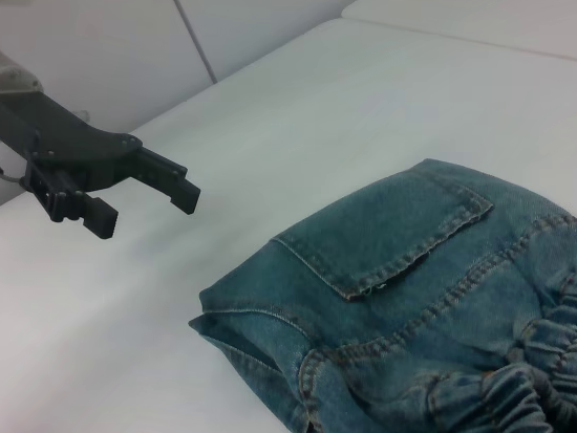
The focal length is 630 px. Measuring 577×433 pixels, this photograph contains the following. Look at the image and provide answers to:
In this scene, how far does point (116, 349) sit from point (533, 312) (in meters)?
0.298

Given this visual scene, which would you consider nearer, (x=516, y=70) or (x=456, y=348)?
(x=456, y=348)

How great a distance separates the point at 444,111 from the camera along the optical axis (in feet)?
1.929

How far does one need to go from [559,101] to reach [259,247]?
0.273m

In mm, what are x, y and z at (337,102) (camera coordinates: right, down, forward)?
(53, -125, 695)

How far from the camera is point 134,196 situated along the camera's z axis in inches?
27.44

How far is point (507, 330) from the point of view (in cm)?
36.2

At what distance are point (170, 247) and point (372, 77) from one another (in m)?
0.306

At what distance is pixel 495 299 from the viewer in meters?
0.377

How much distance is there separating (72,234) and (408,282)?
40.8 cm

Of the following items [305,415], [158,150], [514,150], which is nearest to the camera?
[305,415]

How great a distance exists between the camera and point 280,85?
0.802m

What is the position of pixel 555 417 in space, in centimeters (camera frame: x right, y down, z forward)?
(12.9, 9.8, 31.3)

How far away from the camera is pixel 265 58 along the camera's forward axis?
915mm

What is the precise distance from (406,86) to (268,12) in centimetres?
33.6

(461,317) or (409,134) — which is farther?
(409,134)

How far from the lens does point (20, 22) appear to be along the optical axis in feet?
2.541

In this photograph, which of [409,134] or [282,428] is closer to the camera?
[282,428]

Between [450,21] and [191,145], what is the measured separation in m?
0.338

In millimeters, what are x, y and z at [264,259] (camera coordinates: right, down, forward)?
(-18, 33, 480)

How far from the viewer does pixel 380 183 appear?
0.508 m

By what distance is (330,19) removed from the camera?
963 millimetres

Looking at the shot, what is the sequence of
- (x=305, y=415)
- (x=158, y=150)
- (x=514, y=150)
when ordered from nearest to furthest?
(x=305, y=415) → (x=514, y=150) → (x=158, y=150)
